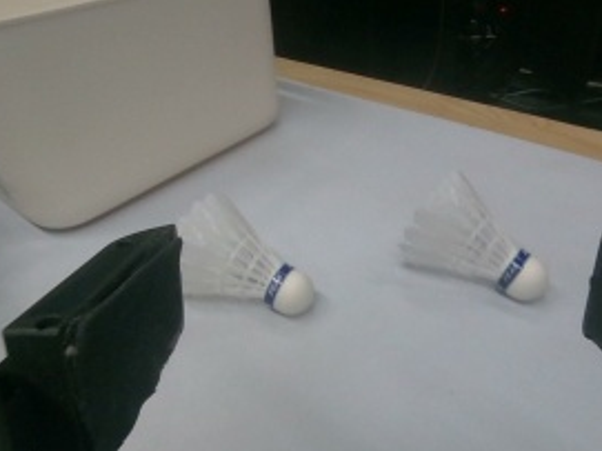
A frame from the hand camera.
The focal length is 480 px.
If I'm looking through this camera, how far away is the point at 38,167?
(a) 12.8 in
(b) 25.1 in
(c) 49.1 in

a

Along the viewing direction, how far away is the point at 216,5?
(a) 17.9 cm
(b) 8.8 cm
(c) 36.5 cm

c

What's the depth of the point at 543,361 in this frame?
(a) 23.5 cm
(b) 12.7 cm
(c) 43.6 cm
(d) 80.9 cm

a

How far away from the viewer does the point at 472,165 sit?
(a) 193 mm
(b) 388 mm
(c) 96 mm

b

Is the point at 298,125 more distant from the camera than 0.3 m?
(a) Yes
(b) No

a

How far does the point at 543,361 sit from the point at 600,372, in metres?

0.027 m.

